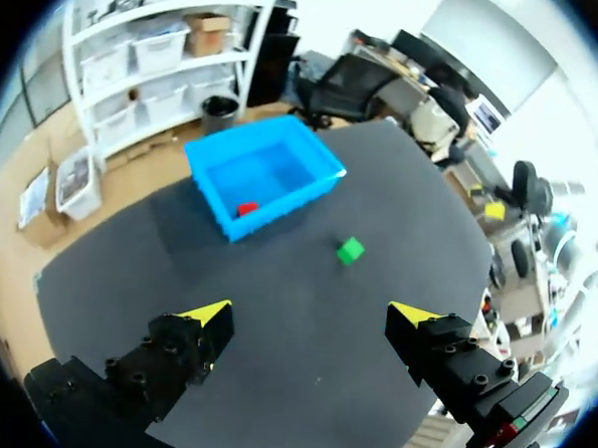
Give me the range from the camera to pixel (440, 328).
Around 6.4 cm
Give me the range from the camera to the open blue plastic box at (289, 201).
Around 30.6 cm
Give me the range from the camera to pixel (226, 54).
Around 92.8 cm
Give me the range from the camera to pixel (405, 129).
Around 171.0 cm
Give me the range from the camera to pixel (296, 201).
Around 34.5 cm
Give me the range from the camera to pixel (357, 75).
Around 98.3 cm
